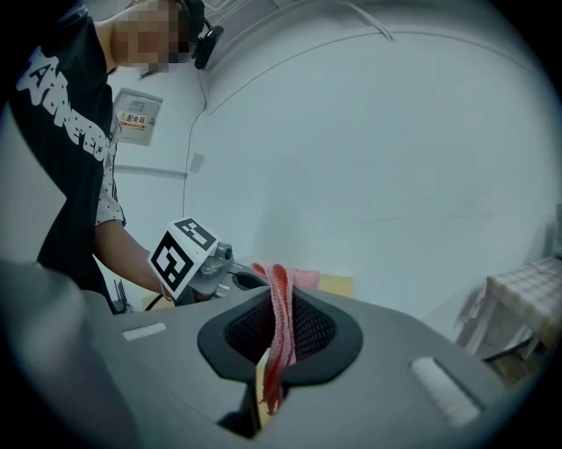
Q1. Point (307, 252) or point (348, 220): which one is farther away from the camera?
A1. Point (307, 252)

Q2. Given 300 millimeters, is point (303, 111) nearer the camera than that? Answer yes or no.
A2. No

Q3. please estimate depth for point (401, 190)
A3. 394 millimeters

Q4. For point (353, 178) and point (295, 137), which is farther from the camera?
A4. Point (295, 137)

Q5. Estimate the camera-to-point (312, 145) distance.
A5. 571 millimeters

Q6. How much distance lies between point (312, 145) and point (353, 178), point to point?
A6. 253 millimeters

